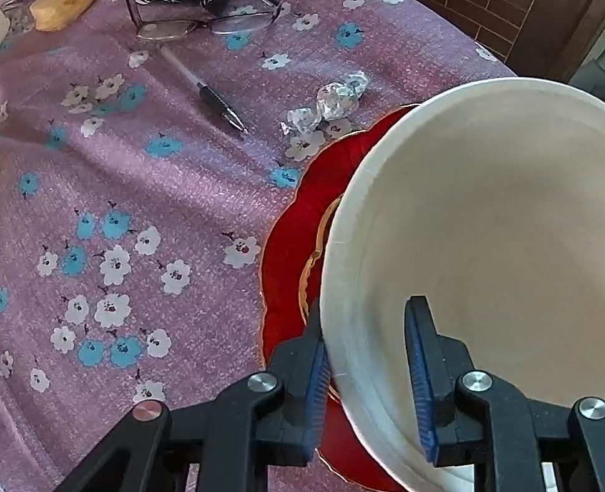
- Can you tell how far the point at (399, 128) is from the camera? A rough figure will do.
- 4 inches.
- Can you tell me which is farther away, the white plate at (517, 261) or the point at (128, 203)?
- The point at (128, 203).
- What's the distance between the white plate at (517, 261) and the point at (128, 203)? A rough figure will do.
- 9 inches.
- Is the separation between the point at (573, 83) and the camera under 60 inches?
- Yes.
- How far into the scene is the point at (409, 62), counting from the camera? A rough figure will do.
- 9 inches.
